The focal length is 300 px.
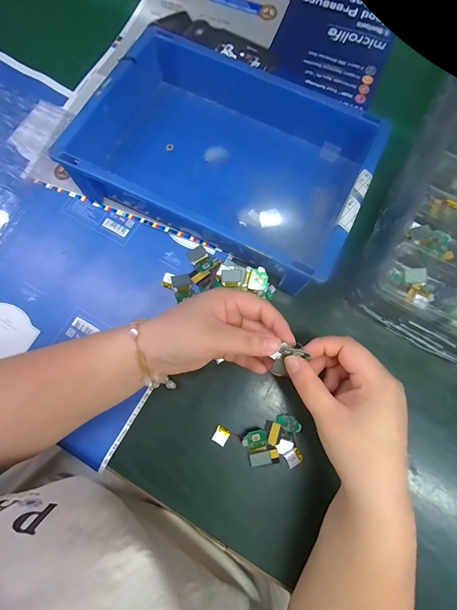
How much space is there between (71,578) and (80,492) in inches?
2.92

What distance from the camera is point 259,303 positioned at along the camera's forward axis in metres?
0.263

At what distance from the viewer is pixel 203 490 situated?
0.994 feet

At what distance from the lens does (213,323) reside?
0.798 feet

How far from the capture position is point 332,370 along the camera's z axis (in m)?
0.273

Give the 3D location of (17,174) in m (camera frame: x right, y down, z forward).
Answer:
(-0.261, -0.161, 0.372)

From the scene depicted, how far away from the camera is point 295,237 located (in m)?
0.344

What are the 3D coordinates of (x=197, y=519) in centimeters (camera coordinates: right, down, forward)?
(-3.1, 21.2, 29.8)

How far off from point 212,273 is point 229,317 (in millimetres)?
84

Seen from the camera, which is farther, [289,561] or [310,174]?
[310,174]

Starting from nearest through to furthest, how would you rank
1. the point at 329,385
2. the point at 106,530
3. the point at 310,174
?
1. the point at 106,530
2. the point at 329,385
3. the point at 310,174

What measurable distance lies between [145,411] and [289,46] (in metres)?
0.540

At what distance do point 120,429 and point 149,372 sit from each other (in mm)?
95

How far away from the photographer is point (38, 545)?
187 mm

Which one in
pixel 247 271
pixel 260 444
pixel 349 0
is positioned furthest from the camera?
pixel 349 0

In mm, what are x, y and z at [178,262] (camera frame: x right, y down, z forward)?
(-58, -49, 348)

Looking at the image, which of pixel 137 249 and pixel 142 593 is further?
pixel 137 249

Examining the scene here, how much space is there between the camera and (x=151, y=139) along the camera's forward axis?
37.1cm

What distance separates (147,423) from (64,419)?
0.084 metres

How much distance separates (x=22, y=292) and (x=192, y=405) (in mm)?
233

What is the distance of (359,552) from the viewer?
21.9cm

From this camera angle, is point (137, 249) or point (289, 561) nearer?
point (289, 561)

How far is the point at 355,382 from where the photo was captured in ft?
0.750
